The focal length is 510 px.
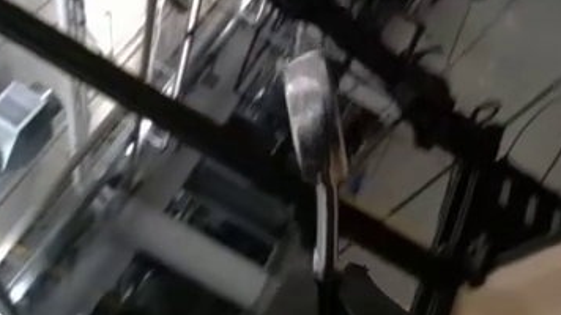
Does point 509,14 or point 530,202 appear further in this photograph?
point 509,14

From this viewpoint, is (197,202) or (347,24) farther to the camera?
(197,202)

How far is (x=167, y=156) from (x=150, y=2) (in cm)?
149.9

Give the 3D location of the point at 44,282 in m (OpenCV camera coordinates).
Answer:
(-2.041, 1.087, 4.353)

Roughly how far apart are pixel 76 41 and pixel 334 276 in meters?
0.584

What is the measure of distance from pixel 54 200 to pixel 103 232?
0.574m

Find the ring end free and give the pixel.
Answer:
[309, 92]

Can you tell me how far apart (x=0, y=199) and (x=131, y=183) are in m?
1.269

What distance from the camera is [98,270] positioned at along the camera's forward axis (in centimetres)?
451.9

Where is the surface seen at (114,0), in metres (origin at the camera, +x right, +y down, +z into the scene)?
(-1.190, -1.112, 3.785)

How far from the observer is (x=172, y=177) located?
4.921m

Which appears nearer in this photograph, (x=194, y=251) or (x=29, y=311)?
(x=29, y=311)

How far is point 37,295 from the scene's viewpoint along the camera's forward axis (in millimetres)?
4312

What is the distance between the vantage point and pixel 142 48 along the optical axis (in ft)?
13.851

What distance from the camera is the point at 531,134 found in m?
2.273

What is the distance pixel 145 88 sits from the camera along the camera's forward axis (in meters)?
0.609

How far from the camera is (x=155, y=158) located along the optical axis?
16.105ft

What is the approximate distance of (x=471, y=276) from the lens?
606 millimetres
